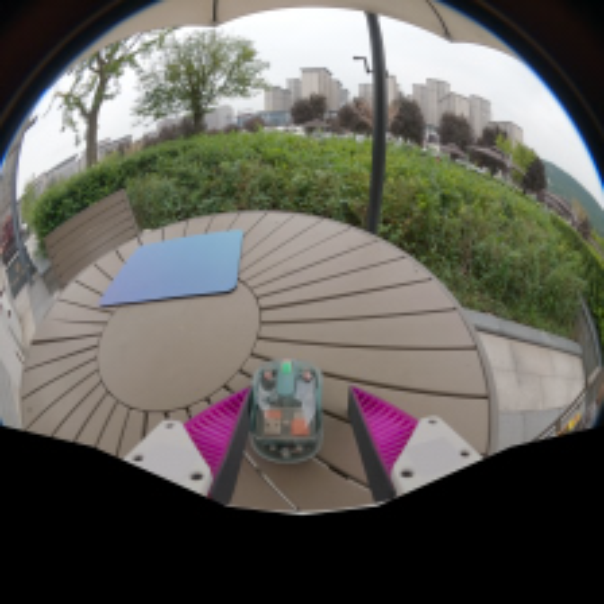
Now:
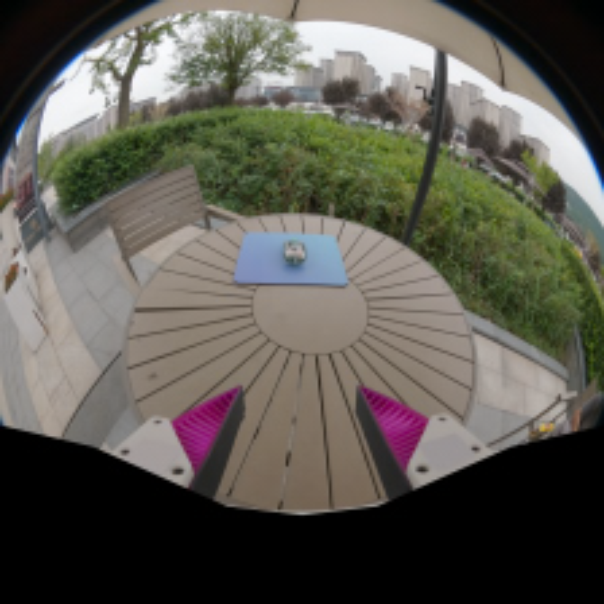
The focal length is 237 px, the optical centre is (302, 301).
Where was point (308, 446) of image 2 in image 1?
hidden
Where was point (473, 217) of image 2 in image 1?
[453, 203]
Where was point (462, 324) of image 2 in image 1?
[456, 327]
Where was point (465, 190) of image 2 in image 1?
[439, 175]
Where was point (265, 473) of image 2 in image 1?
out of view
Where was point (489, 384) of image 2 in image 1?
[501, 387]
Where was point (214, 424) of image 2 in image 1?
on the gripper
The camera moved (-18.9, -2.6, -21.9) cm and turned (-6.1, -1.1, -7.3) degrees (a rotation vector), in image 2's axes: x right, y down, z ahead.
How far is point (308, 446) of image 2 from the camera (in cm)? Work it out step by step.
In image 1: hidden, so can't triangulate
Depth by eye ≈ 30.0 cm
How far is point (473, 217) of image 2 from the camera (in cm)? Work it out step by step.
In image 1: (453, 203)
Lens distortion: too large to triangulate
Depth by eye ≈ 149.7 cm
